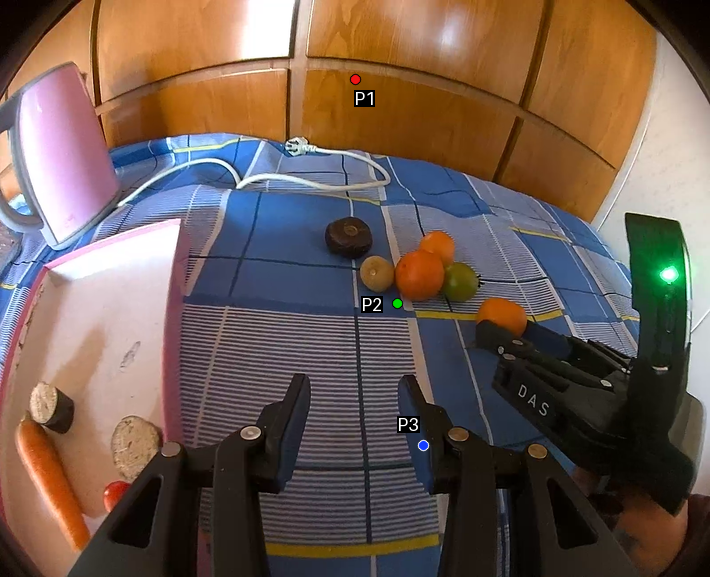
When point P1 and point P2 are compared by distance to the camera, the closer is point P2.
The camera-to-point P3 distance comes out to 7.2 cm.
